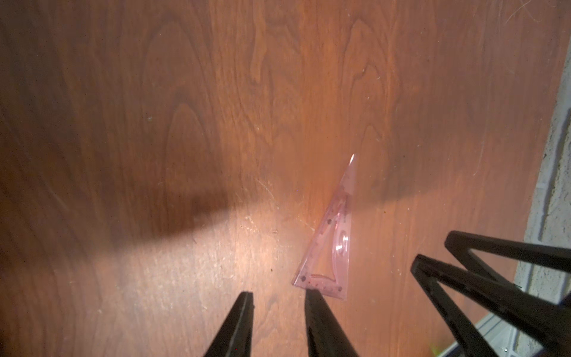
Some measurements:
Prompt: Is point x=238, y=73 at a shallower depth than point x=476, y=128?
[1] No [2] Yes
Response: 2

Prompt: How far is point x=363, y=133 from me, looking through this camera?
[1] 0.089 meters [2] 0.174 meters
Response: 2

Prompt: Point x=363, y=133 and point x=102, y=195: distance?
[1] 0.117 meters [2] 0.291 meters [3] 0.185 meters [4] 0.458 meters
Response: 3

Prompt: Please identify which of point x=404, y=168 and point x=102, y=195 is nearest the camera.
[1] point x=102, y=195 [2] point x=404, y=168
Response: 1

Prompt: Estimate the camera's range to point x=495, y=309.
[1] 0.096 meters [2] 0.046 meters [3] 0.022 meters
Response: 1

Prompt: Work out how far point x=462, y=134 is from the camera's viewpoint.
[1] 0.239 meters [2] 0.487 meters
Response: 1

